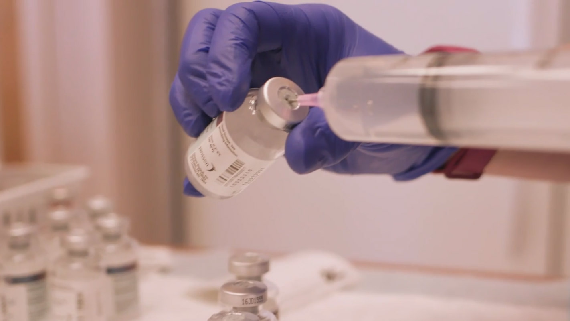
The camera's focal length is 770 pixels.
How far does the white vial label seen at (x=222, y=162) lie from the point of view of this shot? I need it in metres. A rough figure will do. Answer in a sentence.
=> That's 0.30 m.
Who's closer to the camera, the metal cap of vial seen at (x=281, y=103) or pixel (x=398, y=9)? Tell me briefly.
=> The metal cap of vial seen at (x=281, y=103), I think.
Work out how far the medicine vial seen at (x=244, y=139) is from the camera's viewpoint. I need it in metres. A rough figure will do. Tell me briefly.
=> About 0.30 m.
